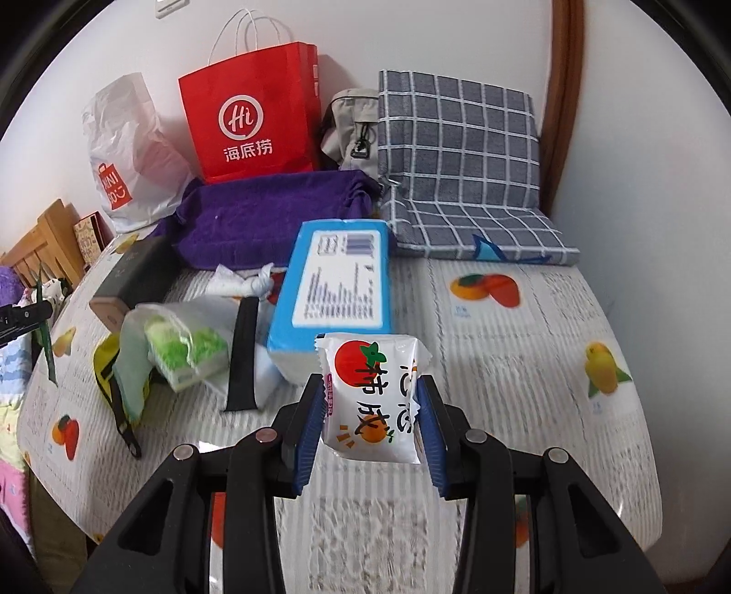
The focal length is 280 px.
**Question:** depth from camera for the white persimmon snack packet located at (373, 397)
**Answer:** 4.4 inches

**Question:** Which object, the grey checked cushion located at (461, 160) or the blue tissue pack located at (336, 288), has more distance to the camera?
**Answer:** the grey checked cushion

**Question:** Which of the crumpled white tissue located at (237, 285) and the black strap located at (241, 356) is the camera farther from?
**Answer:** the crumpled white tissue

**Question:** distance camera pixel (474, 359)
**Answer:** 9.4 inches

**Question:** I need the actual distance from the grey checked cushion located at (461, 160) to the dark box located at (132, 274), not the on-screen one.
**Answer:** 18.5 inches

**Question:** I wonder if the dark box located at (132, 274) is further away from the camera than the grey pouch located at (352, 127). (yes/no)
**Answer:** no

**Question:** Give the depth of the fruit-print tablecloth located at (526, 366) relative to the camera.
**Answer:** 9.1 inches

**Question:** Nearer to camera: pixel (319, 406), or pixel (461, 114)?
**Answer:** pixel (319, 406)

